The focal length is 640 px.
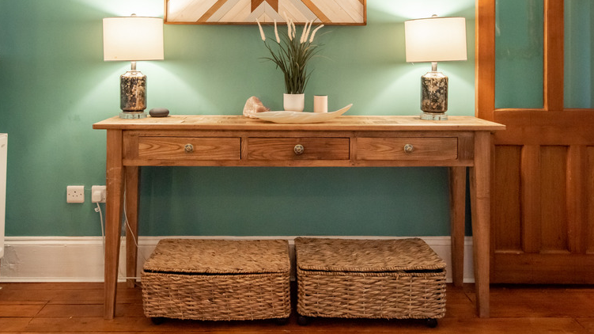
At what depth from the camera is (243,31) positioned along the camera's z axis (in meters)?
2.93

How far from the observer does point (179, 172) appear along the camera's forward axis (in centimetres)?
299

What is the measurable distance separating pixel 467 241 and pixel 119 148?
166cm

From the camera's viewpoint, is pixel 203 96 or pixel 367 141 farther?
pixel 203 96

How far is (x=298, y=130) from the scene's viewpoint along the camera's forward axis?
249 cm

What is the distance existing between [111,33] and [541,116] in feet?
6.32

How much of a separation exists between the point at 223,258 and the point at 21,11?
4.82 feet

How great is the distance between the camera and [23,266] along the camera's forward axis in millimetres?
3000

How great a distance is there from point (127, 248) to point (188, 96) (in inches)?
29.9

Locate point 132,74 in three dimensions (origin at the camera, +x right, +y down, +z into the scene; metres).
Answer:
(-0.71, -0.40, 2.73)

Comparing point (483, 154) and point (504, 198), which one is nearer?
point (483, 154)

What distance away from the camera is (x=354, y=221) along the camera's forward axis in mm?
3042

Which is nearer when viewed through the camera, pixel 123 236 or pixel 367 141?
pixel 367 141

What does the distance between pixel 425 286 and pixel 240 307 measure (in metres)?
0.73

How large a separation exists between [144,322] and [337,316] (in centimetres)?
78

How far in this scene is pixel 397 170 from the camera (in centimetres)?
301

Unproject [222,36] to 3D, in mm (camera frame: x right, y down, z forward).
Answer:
(-342, -599, 2930)

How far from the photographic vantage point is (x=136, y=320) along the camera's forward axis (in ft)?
8.47

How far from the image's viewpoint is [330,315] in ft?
8.26

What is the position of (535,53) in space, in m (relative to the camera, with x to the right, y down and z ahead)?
(1.09, -0.52, 2.94)

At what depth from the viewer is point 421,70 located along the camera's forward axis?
9.69 feet
